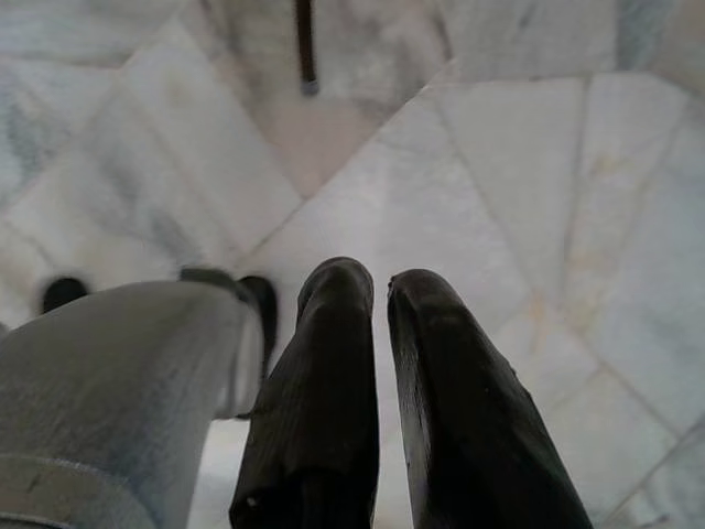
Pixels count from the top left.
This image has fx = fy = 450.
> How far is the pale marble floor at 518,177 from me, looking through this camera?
0.635 metres
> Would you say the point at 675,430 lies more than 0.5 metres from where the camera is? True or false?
true
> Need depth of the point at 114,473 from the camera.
0.112 metres
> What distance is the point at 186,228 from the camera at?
0.616 metres
